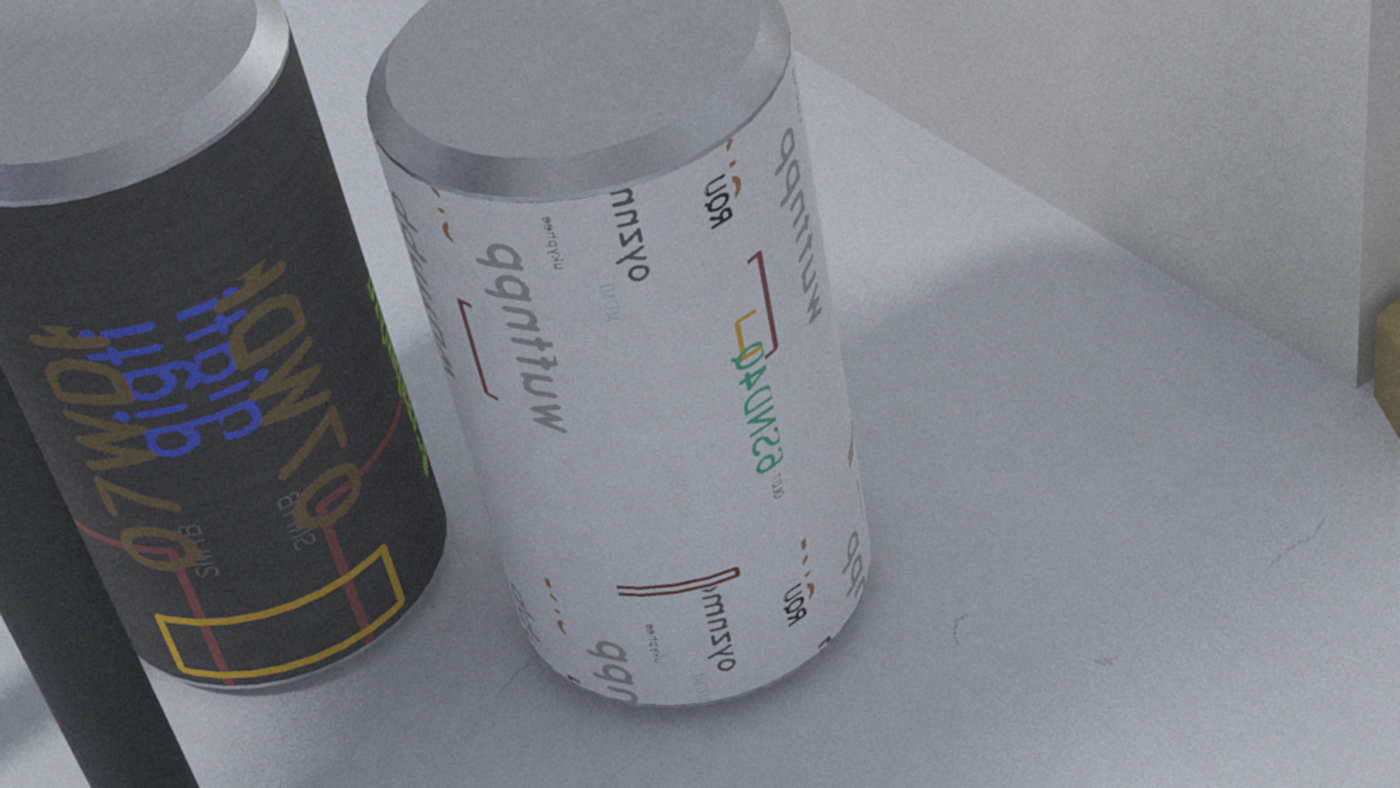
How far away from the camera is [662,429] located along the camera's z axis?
376 mm

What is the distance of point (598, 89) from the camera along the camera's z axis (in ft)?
1.17

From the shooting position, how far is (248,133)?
0.38 meters

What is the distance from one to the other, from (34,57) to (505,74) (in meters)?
0.08

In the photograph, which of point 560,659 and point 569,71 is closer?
point 569,71

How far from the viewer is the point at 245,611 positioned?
42.6 cm

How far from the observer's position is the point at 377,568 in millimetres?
435

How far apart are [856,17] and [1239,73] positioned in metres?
0.12

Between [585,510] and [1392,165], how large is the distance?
15.8 cm

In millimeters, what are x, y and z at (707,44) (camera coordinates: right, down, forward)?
(1, -52, 359)

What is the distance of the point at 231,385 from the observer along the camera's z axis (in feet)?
1.29

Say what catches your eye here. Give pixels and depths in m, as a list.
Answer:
- can (634,329): 0.362 m

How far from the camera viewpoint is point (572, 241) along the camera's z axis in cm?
35.0

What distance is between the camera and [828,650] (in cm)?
43.0

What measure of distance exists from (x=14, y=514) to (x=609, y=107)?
0.339 feet

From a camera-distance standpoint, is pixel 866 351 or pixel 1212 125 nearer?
pixel 1212 125

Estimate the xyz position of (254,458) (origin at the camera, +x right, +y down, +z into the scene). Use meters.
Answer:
(-0.075, 0.011, 0.405)
